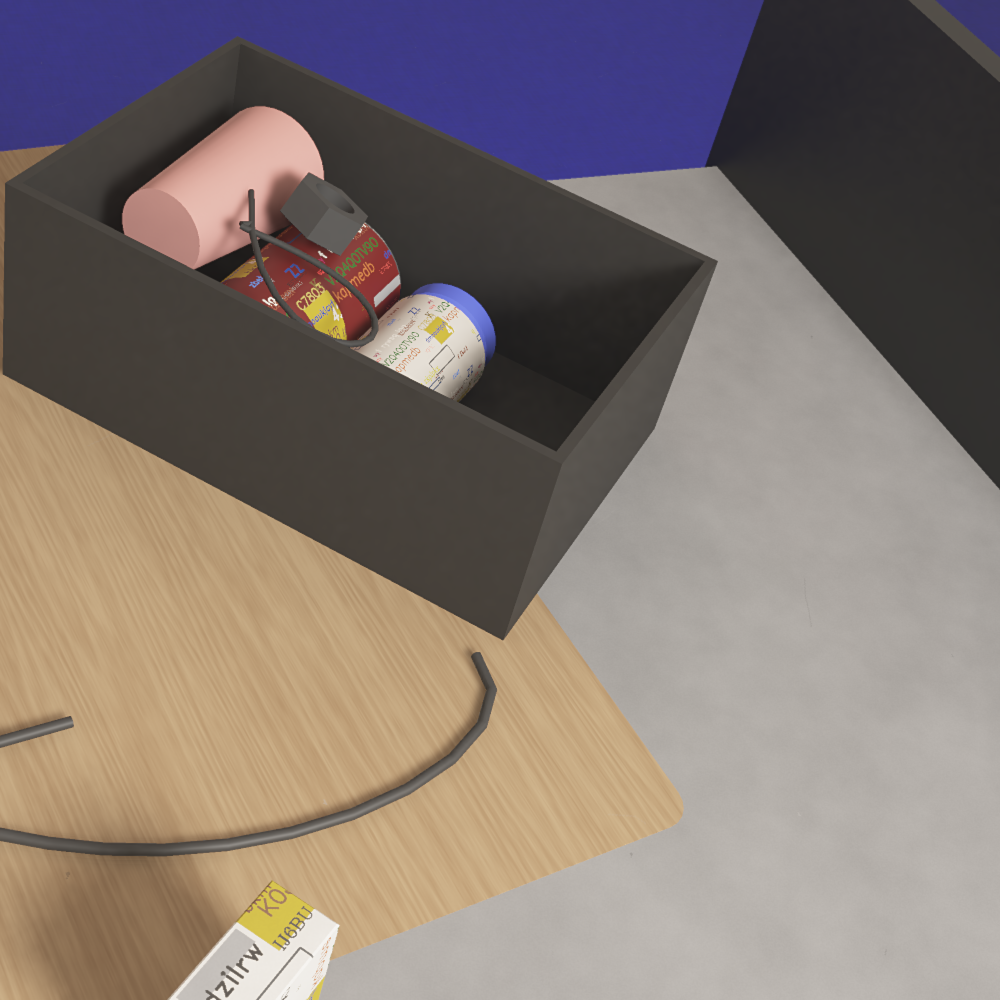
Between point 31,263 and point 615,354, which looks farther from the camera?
point 615,354

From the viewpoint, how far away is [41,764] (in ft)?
2.280

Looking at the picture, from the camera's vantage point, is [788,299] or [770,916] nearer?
[770,916]

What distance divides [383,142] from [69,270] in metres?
0.205

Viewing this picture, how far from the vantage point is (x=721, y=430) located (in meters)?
0.957

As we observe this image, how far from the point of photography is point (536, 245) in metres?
0.903

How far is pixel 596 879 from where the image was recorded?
71.5 centimetres

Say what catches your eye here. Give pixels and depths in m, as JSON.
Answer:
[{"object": "cup", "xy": [219, 186], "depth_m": 0.841}]

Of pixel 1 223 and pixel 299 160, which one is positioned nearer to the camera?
pixel 299 160

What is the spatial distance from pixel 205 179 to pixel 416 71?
174.8cm

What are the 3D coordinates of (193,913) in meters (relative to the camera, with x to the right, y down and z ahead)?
(-0.123, 0.166, 0.660)

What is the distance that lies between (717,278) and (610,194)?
0.335 feet

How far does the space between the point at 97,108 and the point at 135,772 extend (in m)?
1.733

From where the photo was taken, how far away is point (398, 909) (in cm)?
68.2

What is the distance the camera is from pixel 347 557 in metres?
0.819

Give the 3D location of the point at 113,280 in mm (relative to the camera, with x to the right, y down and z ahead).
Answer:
(-184, -105, 782)

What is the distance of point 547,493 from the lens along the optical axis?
73.5 cm

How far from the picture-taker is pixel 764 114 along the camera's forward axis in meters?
1.114
